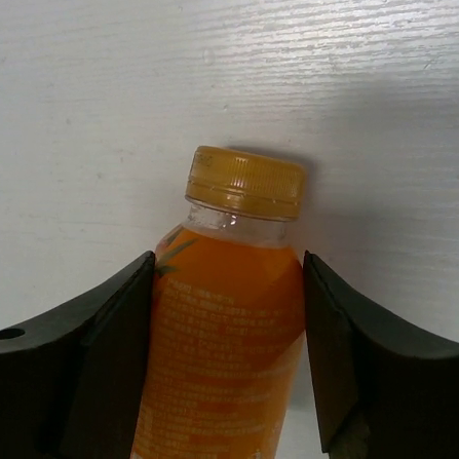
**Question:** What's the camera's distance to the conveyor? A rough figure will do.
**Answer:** I can't spot any conveyor.

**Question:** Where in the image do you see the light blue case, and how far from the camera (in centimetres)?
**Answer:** This image doesn't seem to have a light blue case in it.

**Question:** Tell me how long the orange cap is, end to end. A rough figure will do.
**Answer:** Taking its longest dimension, the orange cap measures about 4 cm.

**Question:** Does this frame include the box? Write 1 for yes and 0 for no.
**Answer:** 0

